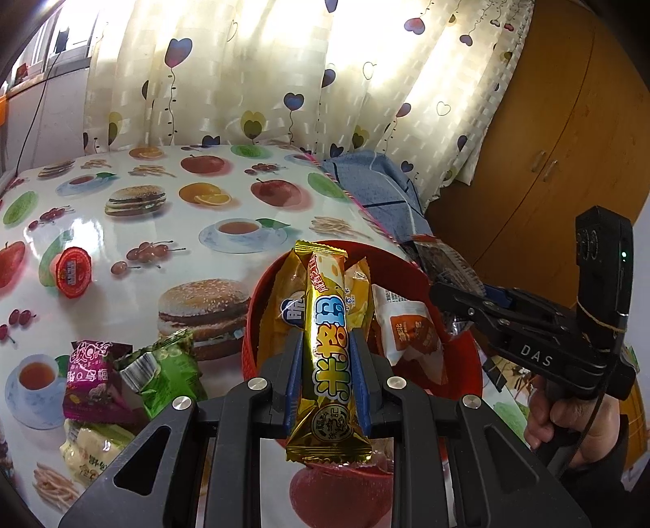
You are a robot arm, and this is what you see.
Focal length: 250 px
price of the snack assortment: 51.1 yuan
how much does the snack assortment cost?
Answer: 51.1 yuan
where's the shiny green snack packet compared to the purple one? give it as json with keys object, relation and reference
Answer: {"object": "green snack packet", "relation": "next to", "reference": "purple snack packet"}
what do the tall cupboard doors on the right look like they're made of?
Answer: wood
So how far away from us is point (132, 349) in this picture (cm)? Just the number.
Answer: 13.9
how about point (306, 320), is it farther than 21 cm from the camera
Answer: no
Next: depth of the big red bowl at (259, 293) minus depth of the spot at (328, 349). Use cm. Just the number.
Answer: 6.3
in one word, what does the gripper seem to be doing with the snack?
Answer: grasping
